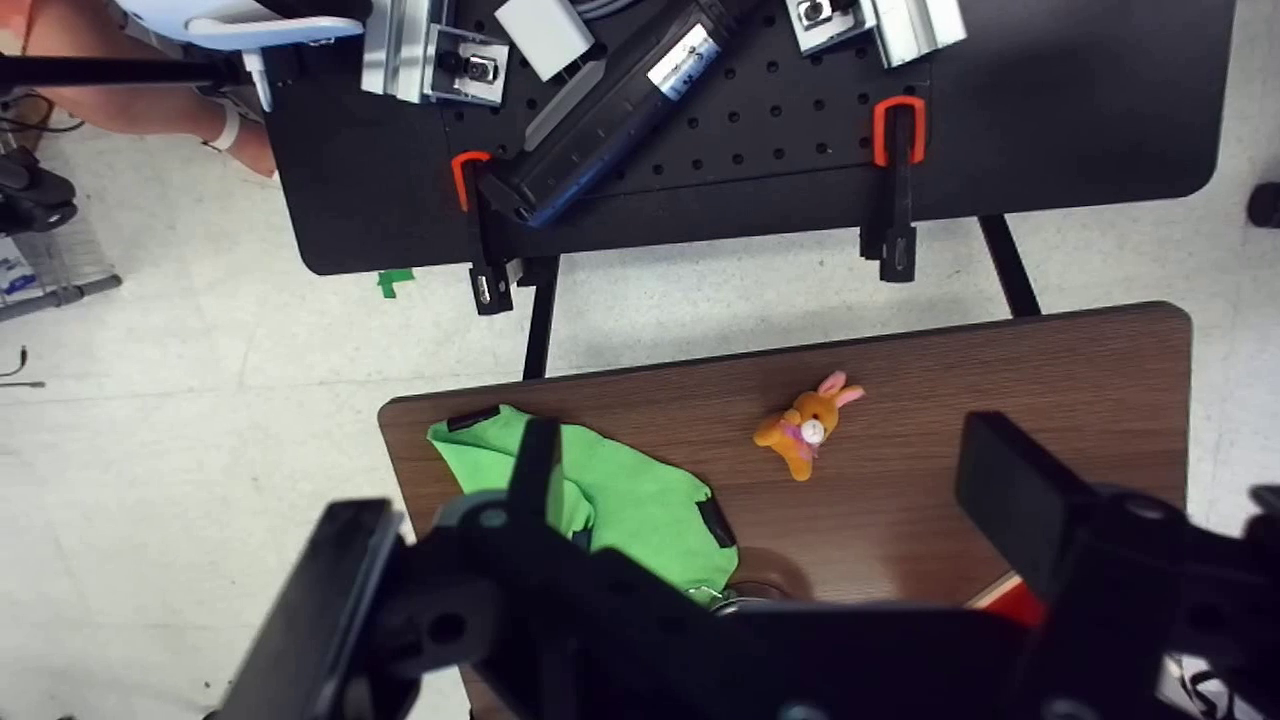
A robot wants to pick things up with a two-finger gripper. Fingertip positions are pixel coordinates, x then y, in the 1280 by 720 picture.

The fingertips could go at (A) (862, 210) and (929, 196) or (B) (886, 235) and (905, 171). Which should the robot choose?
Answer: A

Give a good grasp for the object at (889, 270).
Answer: [[868, 193], [921, 188]]

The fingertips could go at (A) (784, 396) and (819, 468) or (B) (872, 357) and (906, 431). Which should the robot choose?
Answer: A

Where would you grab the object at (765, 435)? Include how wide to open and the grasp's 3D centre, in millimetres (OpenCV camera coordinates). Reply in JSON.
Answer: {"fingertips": [[781, 392], [835, 434]], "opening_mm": 54, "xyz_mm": [132, 39, 574]}

